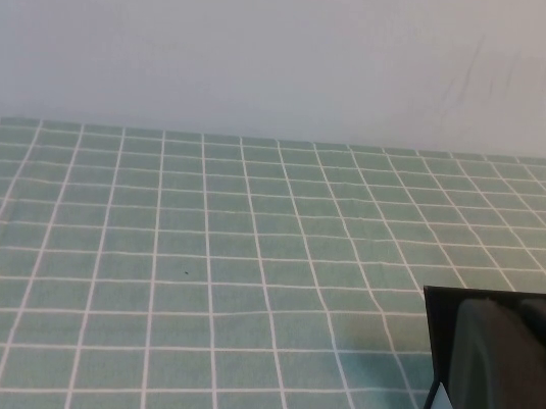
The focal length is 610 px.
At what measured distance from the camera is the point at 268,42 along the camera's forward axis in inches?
28.58

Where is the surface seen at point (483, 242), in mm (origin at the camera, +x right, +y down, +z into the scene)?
(218, 39, 641)

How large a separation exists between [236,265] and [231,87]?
0.283 meters

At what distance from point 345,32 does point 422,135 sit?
0.593ft

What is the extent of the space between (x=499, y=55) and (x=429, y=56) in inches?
3.44

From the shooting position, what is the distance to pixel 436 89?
77.9 centimetres

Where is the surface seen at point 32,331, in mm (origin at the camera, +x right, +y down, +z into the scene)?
(-177, 94, 455)

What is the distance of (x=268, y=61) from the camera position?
740mm

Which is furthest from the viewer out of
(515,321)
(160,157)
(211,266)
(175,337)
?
(160,157)

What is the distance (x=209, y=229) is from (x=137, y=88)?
9.60 inches

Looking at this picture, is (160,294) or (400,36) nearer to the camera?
(160,294)

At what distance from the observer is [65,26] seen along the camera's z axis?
2.287 feet

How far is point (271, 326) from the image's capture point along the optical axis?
48.9 cm

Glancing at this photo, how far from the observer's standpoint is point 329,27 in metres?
0.721

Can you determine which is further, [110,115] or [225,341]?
[110,115]

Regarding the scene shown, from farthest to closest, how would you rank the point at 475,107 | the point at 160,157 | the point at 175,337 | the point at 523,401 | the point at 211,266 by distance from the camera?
the point at 475,107, the point at 160,157, the point at 211,266, the point at 175,337, the point at 523,401

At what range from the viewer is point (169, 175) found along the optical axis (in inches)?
26.95

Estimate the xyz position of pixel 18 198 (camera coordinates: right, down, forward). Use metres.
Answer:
(-0.249, -0.006, 0.608)

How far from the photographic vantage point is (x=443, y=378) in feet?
1.331

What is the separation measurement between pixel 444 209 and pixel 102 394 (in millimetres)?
431

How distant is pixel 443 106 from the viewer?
795 millimetres

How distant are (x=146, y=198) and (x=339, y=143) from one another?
28.9 cm

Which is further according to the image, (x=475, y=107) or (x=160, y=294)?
(x=475, y=107)
